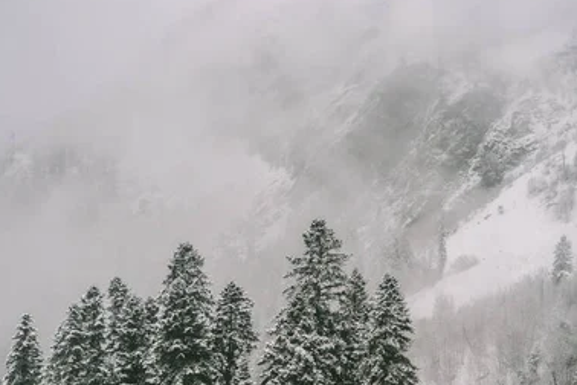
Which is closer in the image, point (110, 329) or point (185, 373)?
point (185, 373)

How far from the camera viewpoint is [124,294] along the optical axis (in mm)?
36327

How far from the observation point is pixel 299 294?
27.8m

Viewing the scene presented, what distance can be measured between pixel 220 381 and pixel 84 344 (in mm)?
8583

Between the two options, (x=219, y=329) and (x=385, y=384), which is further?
(x=219, y=329)

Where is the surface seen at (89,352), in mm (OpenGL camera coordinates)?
(-12138, -9835, -32679)

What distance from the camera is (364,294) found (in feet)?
112

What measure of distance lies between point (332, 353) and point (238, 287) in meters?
11.7

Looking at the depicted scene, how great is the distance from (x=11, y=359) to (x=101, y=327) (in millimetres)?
7853

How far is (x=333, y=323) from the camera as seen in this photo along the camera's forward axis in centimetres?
2818

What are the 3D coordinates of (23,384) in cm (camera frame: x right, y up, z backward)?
(-1775, -1296, -3588)

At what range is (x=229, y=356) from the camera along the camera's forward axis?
34162 mm

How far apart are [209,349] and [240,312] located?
5738 millimetres

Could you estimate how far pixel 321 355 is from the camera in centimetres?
2669

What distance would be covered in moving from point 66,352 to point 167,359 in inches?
312

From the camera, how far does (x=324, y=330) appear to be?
27.5 m

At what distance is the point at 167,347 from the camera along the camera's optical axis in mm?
28912

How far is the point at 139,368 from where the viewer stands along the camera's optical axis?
32664 mm

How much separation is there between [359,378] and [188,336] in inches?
383

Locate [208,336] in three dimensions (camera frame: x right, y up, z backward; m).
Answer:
(-4.49, -8.19, -29.96)
